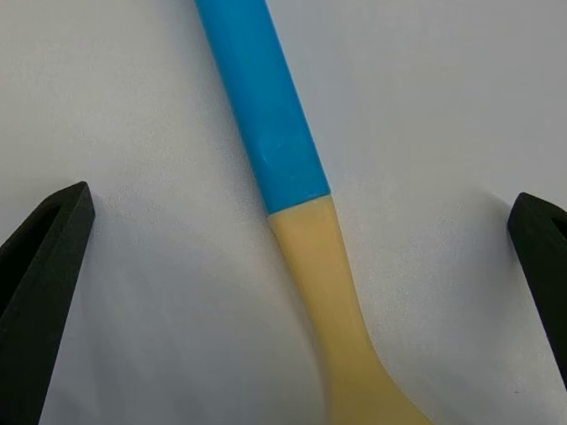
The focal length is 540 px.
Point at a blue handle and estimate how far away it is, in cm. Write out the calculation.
Position in the image: (269, 123)
Endpoints: (219, 72), (281, 50)
Span in the image = sqrt((281 - 219)^2 + (72 - 50)^2) = 66 px
Physical span ≈ 1.5 cm
Depth = focal length * physical span / span in the image = 540 * 1.5 / 66 = 12.3 cm
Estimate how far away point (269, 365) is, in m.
0.130
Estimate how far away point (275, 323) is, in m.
0.132
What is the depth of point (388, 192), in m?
0.139
